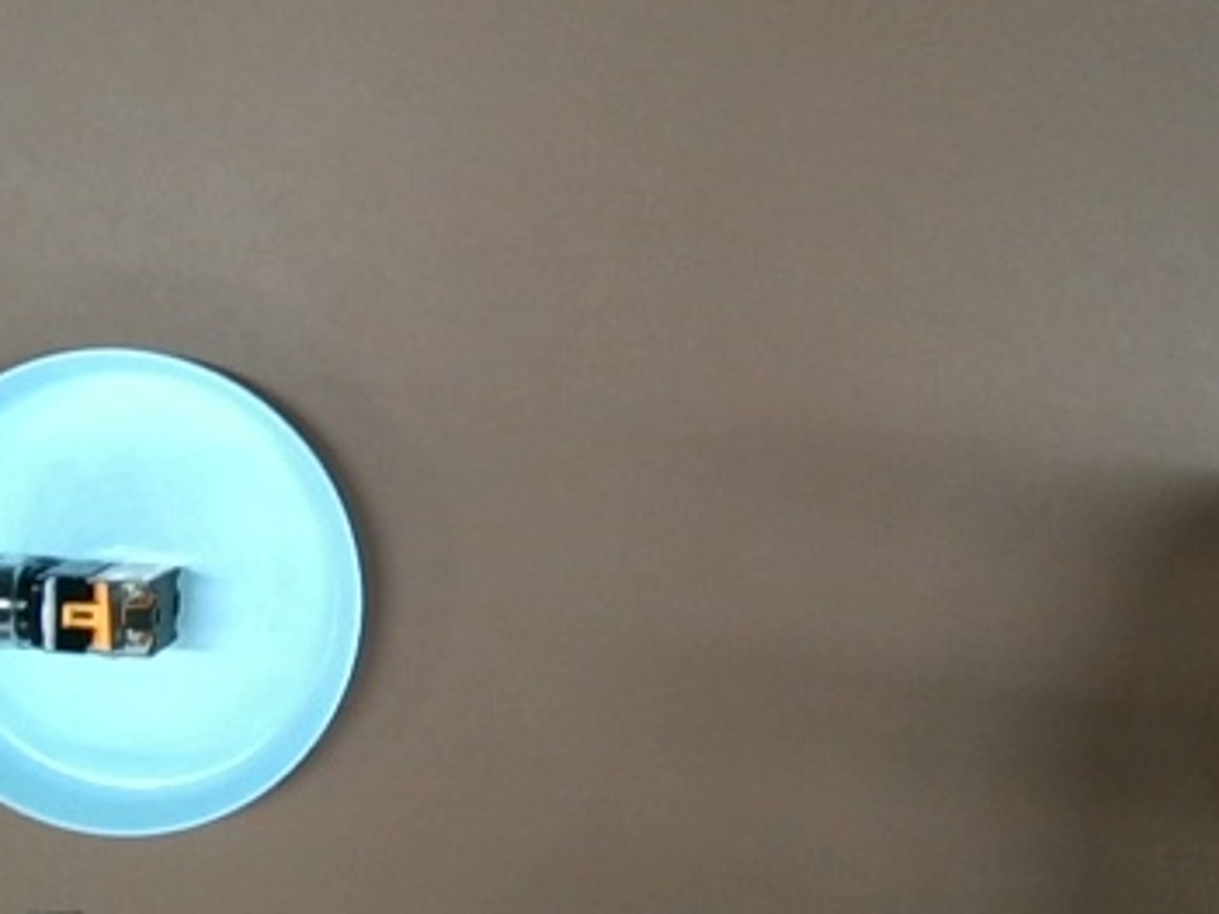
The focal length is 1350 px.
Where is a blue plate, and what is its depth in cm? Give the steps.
Location: (109, 453)
Edge pixels: (118, 352), (118, 832)
Size in pixels = 832 - 352 = 480 px
Real size: about 18.2 cm
Distance from the camera = focal length * real size / size in pixels = 1350 * 18.2 / 480 = 51.2 cm
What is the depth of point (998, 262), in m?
0.505
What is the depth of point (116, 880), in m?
0.532
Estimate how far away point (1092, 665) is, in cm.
52.1
